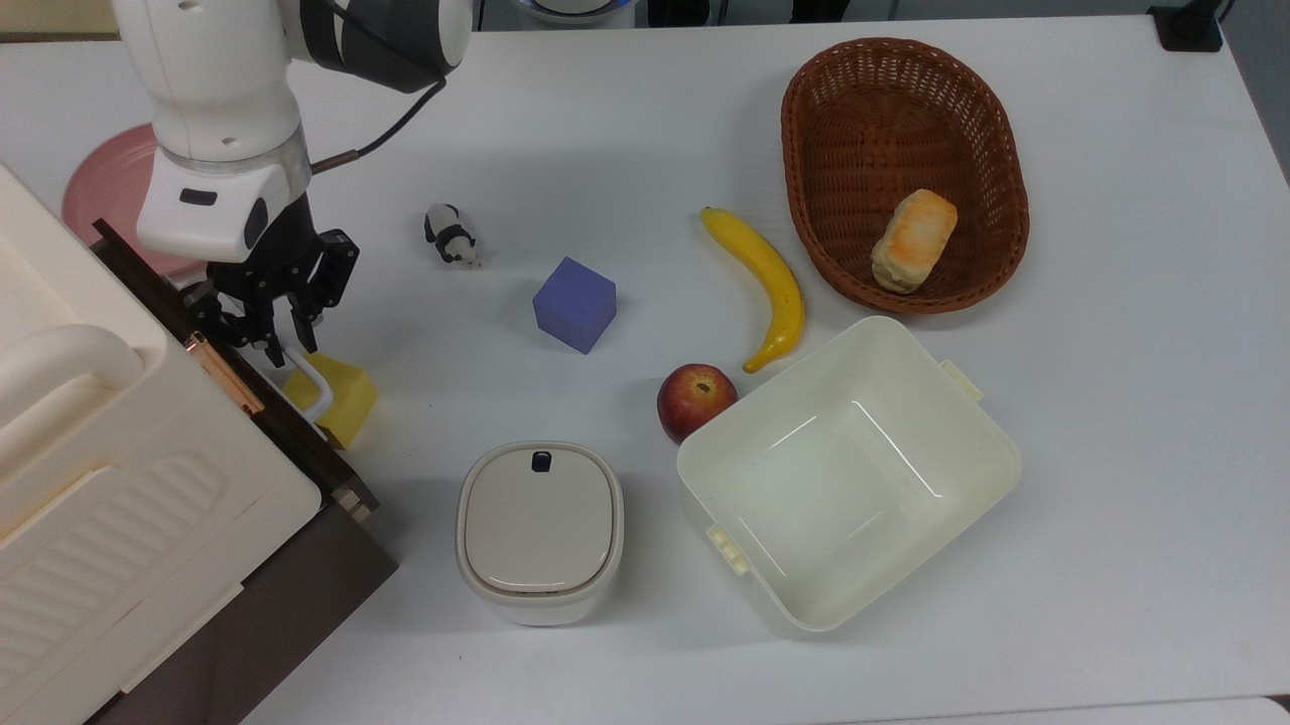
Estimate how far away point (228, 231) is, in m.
0.54
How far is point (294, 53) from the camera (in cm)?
58.4
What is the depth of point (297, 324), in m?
0.74
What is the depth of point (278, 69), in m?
0.54
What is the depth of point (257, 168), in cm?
56.0
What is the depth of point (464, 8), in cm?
57.3
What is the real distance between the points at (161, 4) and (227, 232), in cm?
13.0
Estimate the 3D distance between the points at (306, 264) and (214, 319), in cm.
7.7
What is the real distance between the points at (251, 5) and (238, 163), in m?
0.10
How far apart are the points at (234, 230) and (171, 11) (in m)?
0.13
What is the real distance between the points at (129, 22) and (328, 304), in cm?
27.8
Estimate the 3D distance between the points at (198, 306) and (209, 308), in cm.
0.9
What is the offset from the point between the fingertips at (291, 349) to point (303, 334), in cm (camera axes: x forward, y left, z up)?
-1.0, -1.4, 1.2
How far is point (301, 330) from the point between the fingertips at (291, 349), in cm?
2.3
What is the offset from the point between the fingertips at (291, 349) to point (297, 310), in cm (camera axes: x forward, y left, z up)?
-2.7, -1.5, 3.1
